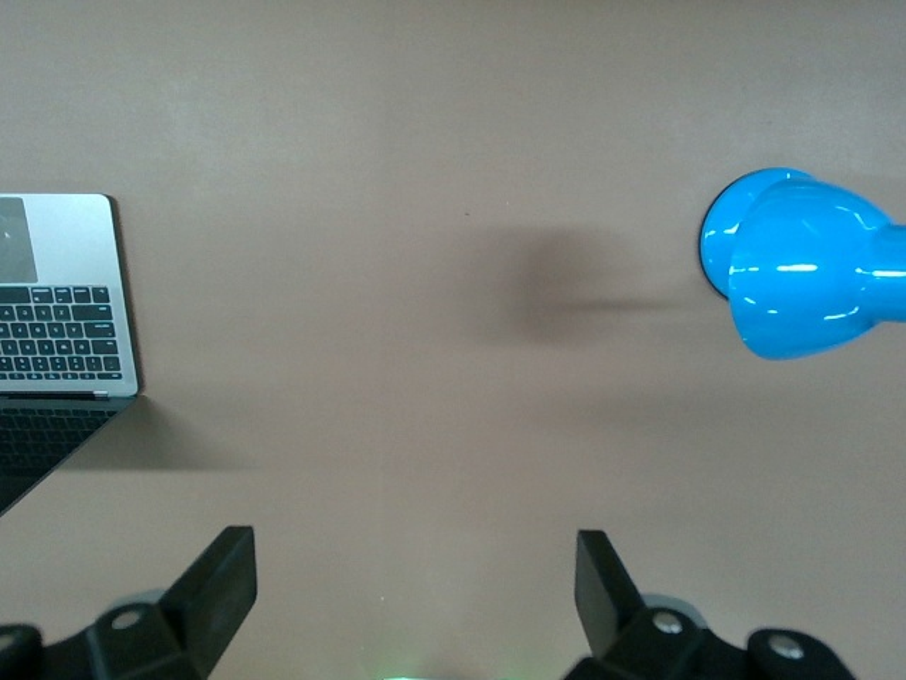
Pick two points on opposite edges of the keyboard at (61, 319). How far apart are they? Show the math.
True size ~ 10.2 cm
Opposite edges: (61, 286), (61, 380)
Size in pixels = 380 - 286 = 94 px
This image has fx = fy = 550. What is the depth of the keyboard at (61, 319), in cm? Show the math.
Distance from the camera = focal length * true size / size in pixels = 550 * 10.2 / 94 = 59.7 cm
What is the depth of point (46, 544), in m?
0.64
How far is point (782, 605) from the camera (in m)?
0.67
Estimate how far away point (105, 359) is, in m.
0.58
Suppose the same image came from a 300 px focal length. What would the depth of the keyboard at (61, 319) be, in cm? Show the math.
Distance from the camera = focal length * true size / size in pixels = 300 * 10.2 / 94 = 32.6 cm
